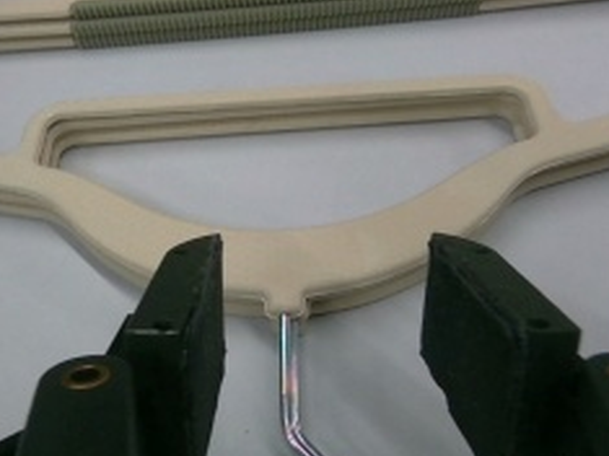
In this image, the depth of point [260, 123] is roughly 0.182 meters.
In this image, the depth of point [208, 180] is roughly 0.170 meters.
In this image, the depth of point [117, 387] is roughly 0.065 meters.
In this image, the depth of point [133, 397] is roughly 0.065 meters.
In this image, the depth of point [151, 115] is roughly 0.181 meters.
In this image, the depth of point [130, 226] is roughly 0.151 meters.
